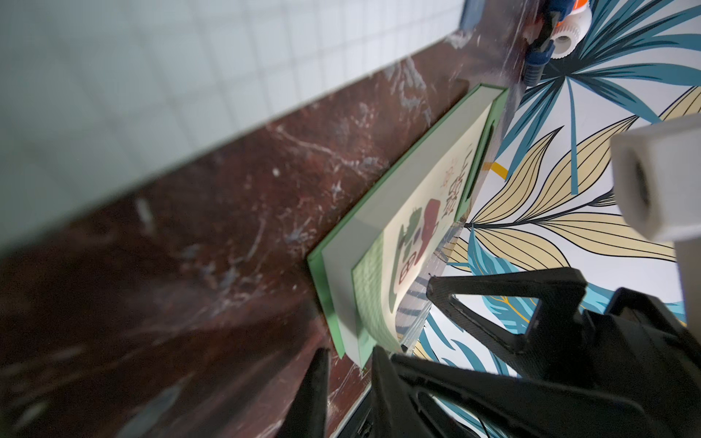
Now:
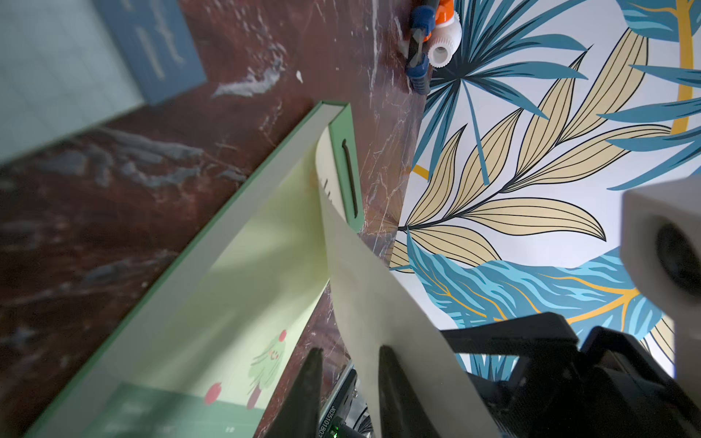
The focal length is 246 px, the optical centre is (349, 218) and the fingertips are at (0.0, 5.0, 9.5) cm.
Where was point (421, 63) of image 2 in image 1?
[546, 50]
